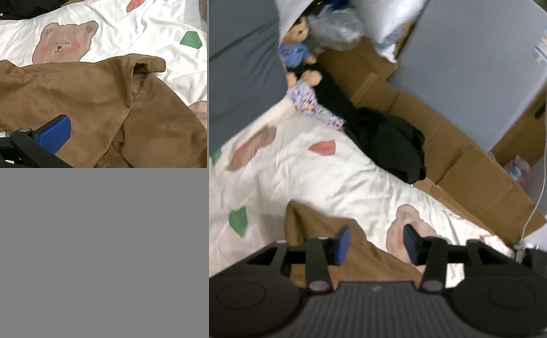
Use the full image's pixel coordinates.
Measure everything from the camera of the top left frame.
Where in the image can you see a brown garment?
[56, 91]

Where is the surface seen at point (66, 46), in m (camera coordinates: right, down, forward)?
(-0.110, -0.107, 0.608)

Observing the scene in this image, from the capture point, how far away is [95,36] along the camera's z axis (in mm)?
577

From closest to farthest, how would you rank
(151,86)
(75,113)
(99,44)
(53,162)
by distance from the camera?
1. (53,162)
2. (151,86)
3. (75,113)
4. (99,44)

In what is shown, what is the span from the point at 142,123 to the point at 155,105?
0.135 feet

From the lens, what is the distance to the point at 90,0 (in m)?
0.68

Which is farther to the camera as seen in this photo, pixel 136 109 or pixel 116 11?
pixel 116 11

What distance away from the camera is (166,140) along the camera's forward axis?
0.35 m

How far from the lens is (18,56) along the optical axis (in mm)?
686

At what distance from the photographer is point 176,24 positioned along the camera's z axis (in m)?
0.48

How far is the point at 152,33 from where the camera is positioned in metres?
0.50

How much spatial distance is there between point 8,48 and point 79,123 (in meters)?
0.47

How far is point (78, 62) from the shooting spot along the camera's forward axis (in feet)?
1.79

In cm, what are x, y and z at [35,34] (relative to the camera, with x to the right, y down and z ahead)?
(-24.2, -16.8, 71.1)

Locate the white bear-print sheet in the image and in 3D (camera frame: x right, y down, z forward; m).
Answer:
[172,33], at (0.160, -0.119, 0.475)

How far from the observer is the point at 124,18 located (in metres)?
0.57

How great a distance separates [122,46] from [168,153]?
0.29 meters

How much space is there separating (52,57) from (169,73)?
1.111 ft

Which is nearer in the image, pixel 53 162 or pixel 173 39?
pixel 53 162
